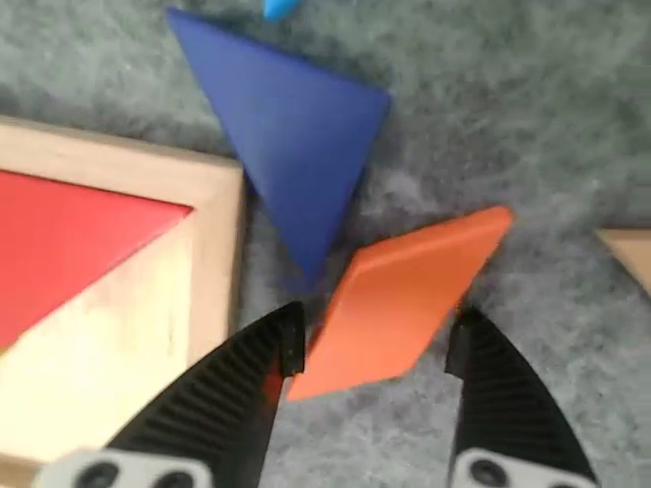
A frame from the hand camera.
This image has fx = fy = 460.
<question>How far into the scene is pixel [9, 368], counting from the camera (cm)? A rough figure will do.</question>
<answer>Roughly 13 cm.</answer>
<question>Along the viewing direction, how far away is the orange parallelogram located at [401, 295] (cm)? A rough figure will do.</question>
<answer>Roughly 11 cm.</answer>
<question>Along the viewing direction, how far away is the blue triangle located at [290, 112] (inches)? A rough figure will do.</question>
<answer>Roughly 4 in.</answer>
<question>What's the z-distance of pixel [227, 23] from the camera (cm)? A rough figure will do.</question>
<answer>Roughly 10 cm.</answer>
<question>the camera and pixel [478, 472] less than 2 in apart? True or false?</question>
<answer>False.</answer>
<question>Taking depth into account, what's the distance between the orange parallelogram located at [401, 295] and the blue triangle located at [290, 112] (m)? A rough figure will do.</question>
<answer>Roughly 0.05 m.</answer>
